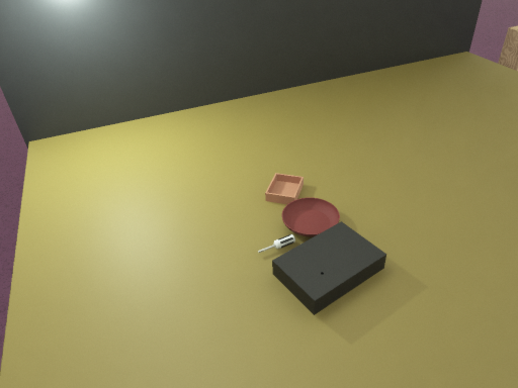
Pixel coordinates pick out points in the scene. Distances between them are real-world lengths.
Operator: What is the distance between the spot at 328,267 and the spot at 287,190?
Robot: 29 cm.
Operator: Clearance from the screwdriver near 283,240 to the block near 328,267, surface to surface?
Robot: 4 cm.
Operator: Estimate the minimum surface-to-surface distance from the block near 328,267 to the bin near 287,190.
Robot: 14 cm.
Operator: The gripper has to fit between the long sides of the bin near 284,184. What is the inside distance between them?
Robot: 6 cm.
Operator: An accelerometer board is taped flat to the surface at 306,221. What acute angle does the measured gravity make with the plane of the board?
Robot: 90 degrees.
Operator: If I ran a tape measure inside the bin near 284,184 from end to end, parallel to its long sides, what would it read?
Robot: 8 cm.
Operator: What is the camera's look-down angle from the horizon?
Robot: 37 degrees.
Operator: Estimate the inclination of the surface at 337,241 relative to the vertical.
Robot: 90 degrees.
